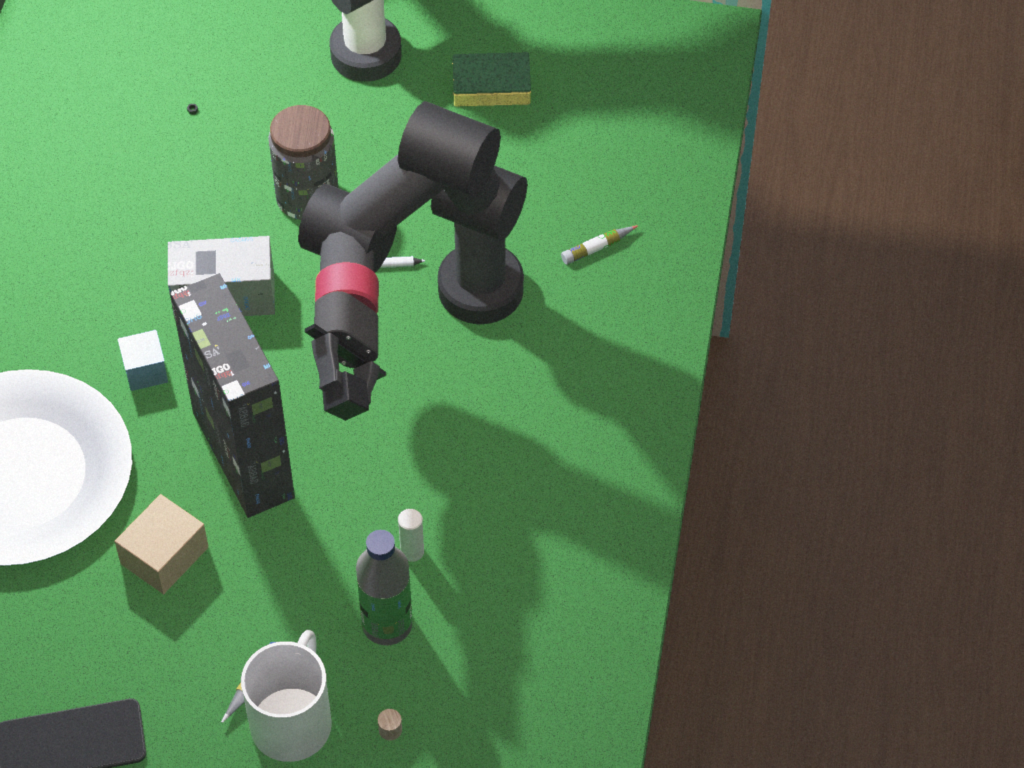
(1) What distance is the cylinder at column 389, row 724 from the camera at?
Solution: About 2.70 m
(2) In three-dimensional space, how far apart are the cylinder at column 389, row 724 and the point at column 420, row 438?
Solution: About 0.38 m
(3) distance from camera to the marker at column 595, row 244?
Solution: About 3.07 m
(4) For this image, determine the depth of the point at column 431, row 115.
Solution: About 2.70 m
(5) Find the distance between the box at column 234, row 394 and the marker at column 595, row 244.
Solution: About 0.59 m
(6) Let me know the depth of the box at column 234, row 394.
Solution: About 2.67 m
(7) The point at column 420, row 438 is how far from the camera?
Solution: About 2.93 m
(8) Say whether the point at column 318, row 295 is located less than 1.1 m from the camera that shot this. Answer yes or no.
Solution: No
